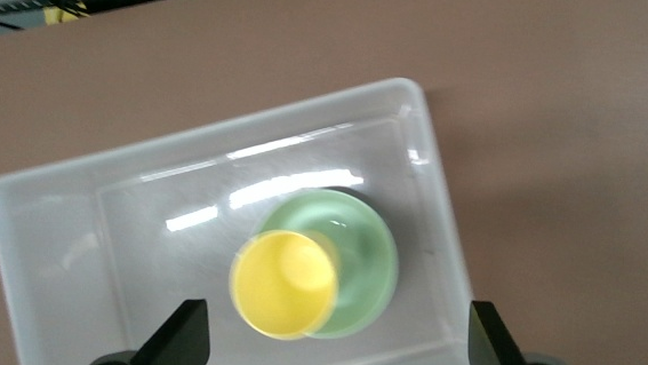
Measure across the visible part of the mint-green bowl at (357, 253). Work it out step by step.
True size ≈ 12.5 cm
Edges: (306, 191), (369, 324)
Size in the image = √((369 - 306)² + (324 - 191)²) = 147 px
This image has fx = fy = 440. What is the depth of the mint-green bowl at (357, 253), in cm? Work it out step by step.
Distance = focal length · true size / size in the image = 440 · 12.5 / 147 = 37.4 cm
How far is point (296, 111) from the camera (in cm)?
32.6
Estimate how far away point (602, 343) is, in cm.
39.1
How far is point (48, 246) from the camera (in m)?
0.36
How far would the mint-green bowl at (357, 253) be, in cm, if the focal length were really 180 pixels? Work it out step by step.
Distance = focal length · true size / size in the image = 180 · 12.5 / 147 = 15.3 cm
